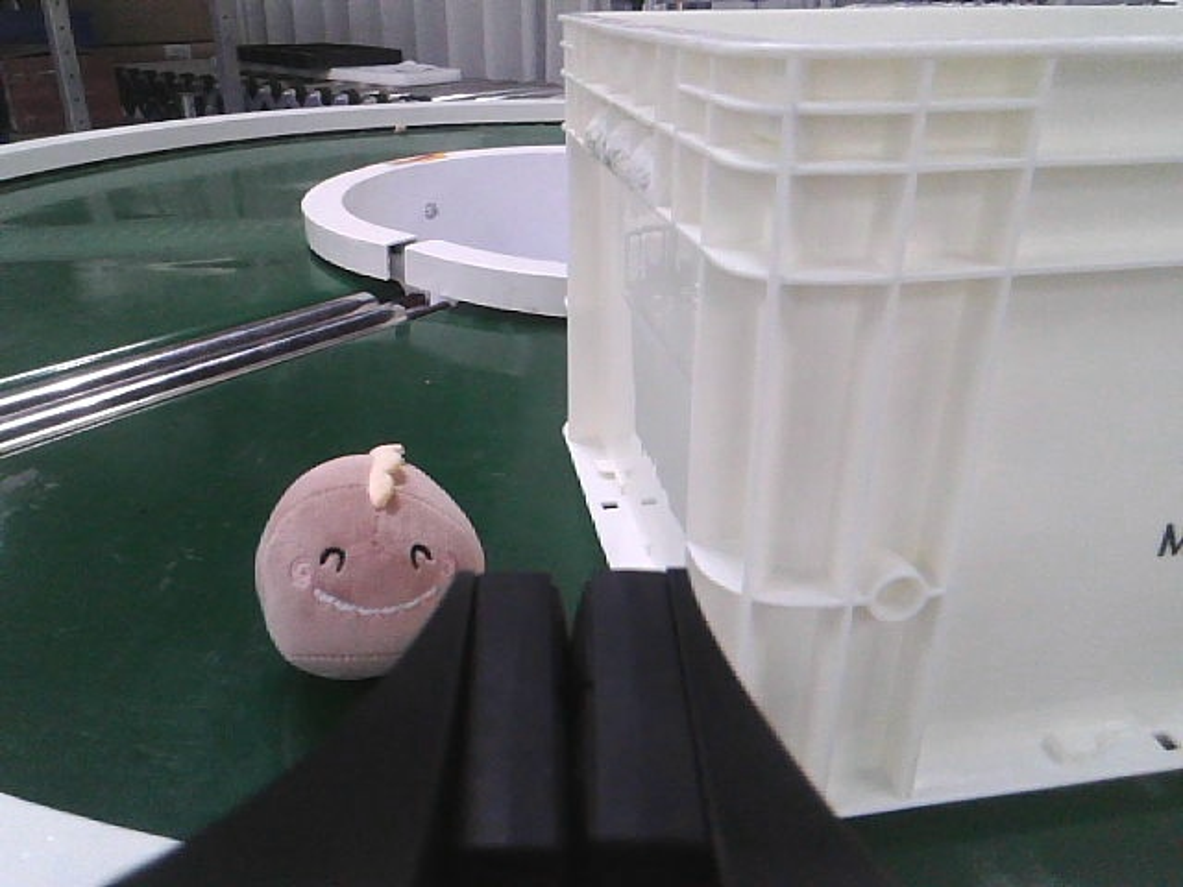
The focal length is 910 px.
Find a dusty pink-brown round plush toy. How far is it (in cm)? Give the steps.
Position in the image: (366, 571)
Edges: (274, 642), (435, 482)
Apparent size = √((435 - 274)² + (642 - 482)²) = 227 px
Physical size ≈ 7.8 cm
Distance = focal length · physical size / apparent size = 910 · 7.8 / 227 = 31.3 cm
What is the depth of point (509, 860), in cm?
7.2
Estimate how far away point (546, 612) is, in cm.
9.9
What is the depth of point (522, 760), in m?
0.081
